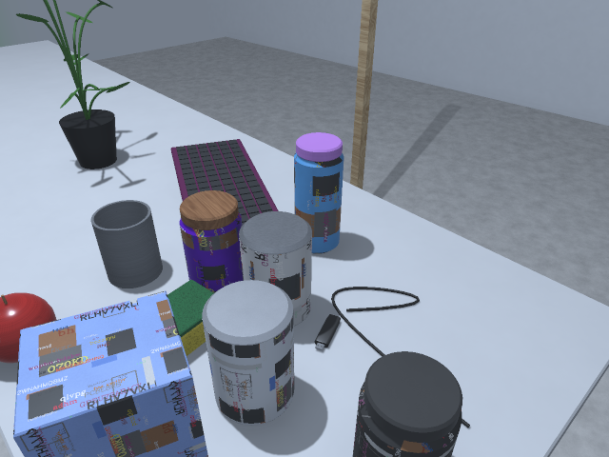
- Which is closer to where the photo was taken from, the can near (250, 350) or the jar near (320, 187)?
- the can
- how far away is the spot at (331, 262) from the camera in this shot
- ~0.610 meters
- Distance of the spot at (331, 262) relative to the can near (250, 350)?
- ~0.266 meters
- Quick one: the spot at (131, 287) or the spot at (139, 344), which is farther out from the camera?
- the spot at (131, 287)
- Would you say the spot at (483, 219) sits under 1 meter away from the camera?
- no
